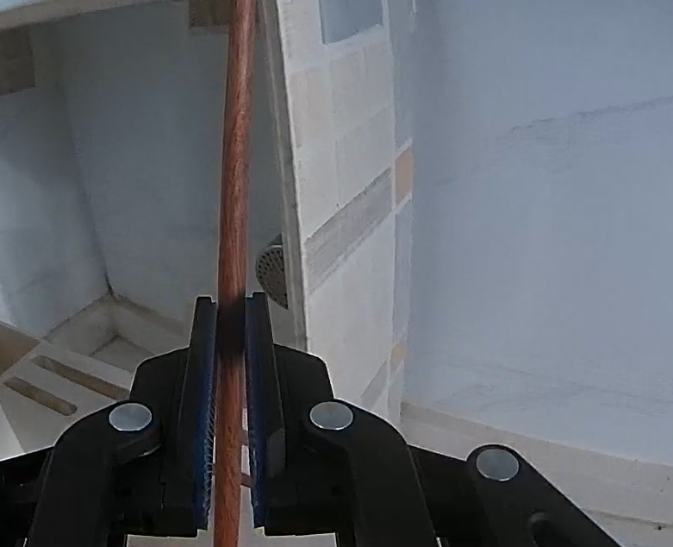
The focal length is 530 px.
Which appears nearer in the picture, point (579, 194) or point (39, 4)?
point (39, 4)

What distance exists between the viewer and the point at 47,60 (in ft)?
1.113

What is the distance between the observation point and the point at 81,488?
0.062 metres

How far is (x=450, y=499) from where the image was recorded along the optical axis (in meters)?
0.074

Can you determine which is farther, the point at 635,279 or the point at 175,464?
the point at 635,279

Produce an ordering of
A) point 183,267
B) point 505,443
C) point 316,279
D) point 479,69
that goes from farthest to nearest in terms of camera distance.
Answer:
point 183,267 > point 505,443 > point 479,69 > point 316,279

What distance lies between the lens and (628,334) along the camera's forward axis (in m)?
0.248

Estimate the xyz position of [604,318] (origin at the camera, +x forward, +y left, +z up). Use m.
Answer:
(0.251, -0.141, -0.028)

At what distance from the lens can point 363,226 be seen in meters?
0.200

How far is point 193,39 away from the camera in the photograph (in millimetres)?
278

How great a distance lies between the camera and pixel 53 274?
40.5cm

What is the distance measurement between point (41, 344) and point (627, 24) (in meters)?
0.286

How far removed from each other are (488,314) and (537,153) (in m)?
0.095

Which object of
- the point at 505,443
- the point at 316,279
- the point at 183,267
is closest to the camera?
the point at 316,279

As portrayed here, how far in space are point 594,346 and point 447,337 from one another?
8.7 centimetres

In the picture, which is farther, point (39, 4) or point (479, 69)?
point (479, 69)

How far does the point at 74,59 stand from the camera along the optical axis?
0.333m

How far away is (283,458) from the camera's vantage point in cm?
7.8

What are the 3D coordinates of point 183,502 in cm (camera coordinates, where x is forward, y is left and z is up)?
(6.8, 2.0, -3.3)

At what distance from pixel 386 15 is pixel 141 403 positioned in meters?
0.164

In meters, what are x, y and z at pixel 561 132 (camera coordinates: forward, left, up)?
(0.216, -0.104, 0.059)

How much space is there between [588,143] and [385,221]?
0.329ft

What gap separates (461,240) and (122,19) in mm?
252
